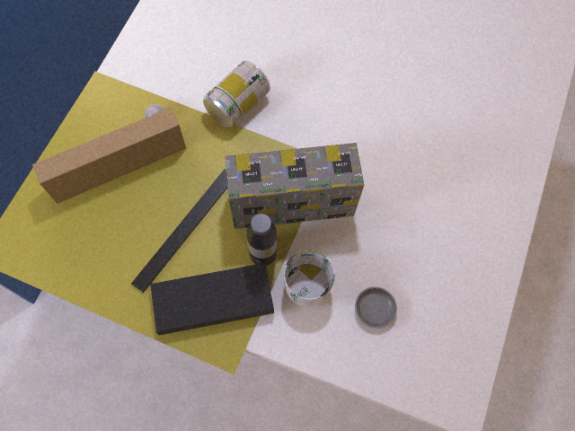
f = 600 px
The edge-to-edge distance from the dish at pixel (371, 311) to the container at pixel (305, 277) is 5 centimeters.
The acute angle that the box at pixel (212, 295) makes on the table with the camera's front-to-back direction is 76 deg.
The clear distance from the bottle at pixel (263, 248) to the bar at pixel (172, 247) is 10 centimeters.
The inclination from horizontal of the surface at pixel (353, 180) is 0 deg.
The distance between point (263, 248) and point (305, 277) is 12 centimeters.
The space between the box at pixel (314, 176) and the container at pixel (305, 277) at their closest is 7 centimeters.
